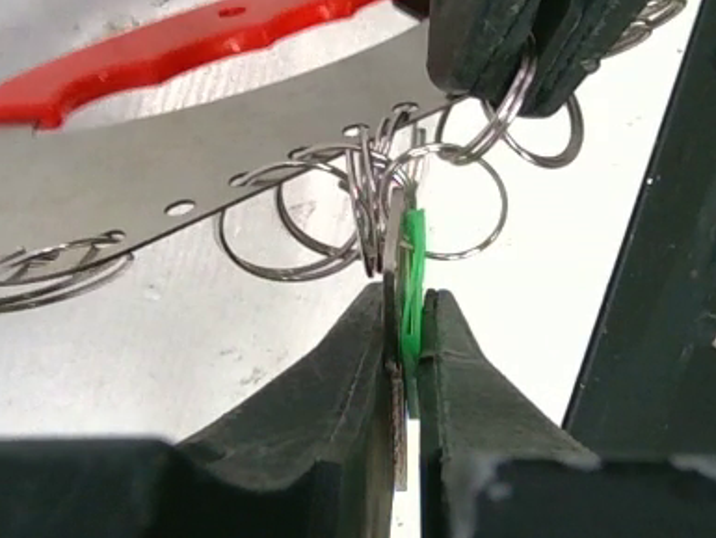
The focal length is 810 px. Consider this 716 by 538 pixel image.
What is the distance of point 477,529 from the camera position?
32 millimetres

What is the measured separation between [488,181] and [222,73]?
104 millimetres

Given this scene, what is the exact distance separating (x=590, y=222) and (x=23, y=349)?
0.669 feet

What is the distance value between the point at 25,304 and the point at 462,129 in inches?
5.64

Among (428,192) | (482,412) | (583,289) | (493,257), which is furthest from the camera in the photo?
(583,289)

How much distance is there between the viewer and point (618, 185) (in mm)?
313

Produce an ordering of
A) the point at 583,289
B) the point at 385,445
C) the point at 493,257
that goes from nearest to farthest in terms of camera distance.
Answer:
1. the point at 385,445
2. the point at 493,257
3. the point at 583,289

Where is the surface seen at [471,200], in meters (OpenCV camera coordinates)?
(0.041, -0.024, 0.282)

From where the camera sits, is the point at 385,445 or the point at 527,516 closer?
the point at 527,516

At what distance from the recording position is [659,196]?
32.5cm

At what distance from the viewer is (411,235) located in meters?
0.125

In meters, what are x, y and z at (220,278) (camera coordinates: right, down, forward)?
(-0.040, 0.002, 0.248)

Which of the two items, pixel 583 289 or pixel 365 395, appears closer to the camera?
pixel 365 395

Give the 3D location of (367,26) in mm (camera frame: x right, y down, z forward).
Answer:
(3, -73, 241)

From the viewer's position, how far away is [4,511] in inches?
1.34

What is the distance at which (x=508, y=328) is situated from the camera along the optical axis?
0.308 m

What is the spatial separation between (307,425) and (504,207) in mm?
216

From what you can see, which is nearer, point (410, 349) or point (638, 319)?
point (410, 349)

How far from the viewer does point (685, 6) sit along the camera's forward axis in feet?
0.956

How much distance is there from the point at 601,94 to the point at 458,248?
0.268 feet

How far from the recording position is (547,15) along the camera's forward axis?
0.374 feet

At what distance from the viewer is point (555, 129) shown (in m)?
0.290

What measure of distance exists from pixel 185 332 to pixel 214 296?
1.3 cm
